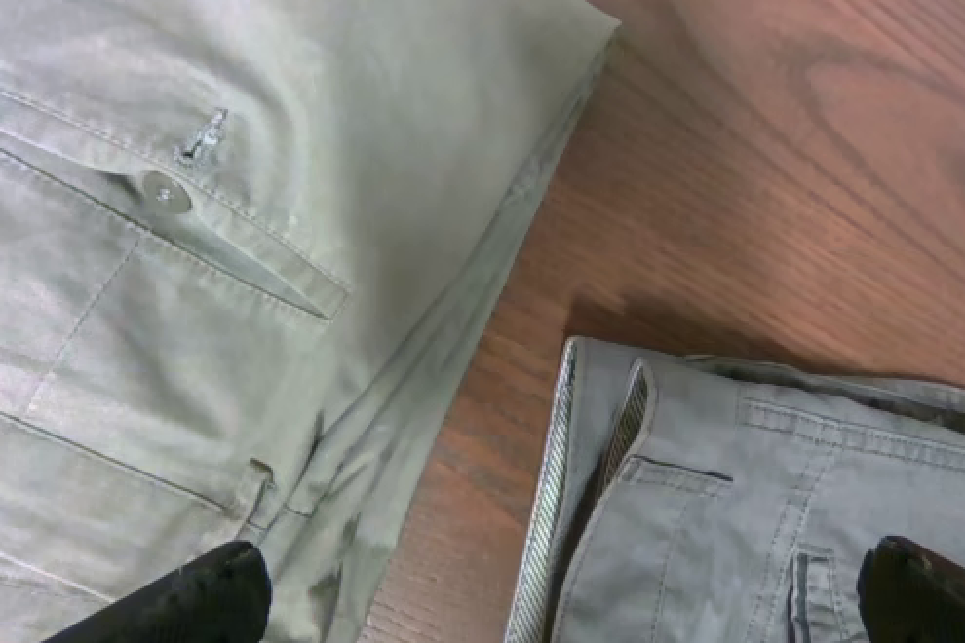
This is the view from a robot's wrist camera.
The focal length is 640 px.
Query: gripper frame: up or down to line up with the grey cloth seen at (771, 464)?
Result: down
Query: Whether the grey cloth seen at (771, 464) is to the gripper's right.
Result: yes
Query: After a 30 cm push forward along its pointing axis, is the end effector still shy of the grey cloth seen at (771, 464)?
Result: no
